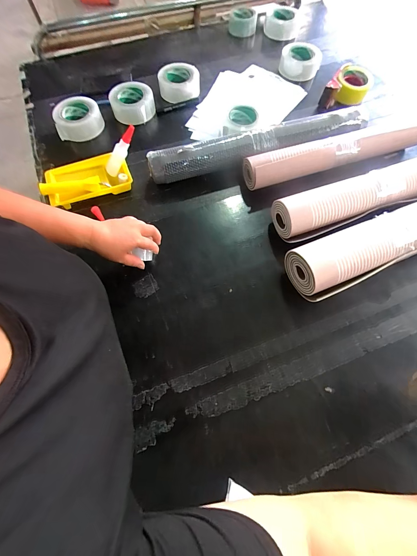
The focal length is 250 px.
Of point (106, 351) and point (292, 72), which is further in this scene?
point (292, 72)

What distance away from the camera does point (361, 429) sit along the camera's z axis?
17.71 inches

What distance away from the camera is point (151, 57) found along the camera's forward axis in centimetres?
91.9

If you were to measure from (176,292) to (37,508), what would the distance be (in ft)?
1.387

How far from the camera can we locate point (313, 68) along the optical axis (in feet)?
2.744

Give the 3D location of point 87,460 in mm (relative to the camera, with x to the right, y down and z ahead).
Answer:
(-89, 134, 184)

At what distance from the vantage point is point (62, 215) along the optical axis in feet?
1.471

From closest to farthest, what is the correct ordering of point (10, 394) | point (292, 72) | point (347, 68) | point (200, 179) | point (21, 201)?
point (10, 394), point (21, 201), point (200, 179), point (347, 68), point (292, 72)

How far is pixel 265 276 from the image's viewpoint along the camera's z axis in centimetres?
57.1

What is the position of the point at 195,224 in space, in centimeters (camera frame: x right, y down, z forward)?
(-3.2, -13.5, 63.2)

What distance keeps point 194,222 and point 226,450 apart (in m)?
0.486

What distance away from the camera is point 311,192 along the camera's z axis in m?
0.592

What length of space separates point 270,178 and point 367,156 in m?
0.299

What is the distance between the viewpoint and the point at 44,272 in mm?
261

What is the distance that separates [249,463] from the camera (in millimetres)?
417

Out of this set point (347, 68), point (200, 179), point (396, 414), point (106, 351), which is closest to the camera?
point (106, 351)

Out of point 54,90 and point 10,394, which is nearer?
point 10,394

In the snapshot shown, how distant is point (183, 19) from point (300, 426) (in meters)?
1.448

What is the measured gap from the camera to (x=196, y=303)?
21.41 inches

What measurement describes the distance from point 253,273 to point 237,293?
0.061 m

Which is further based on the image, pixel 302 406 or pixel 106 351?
pixel 302 406

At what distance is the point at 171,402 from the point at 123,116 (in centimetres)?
82.3

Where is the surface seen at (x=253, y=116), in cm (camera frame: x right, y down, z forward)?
(13.7, -49.3, 76.2)
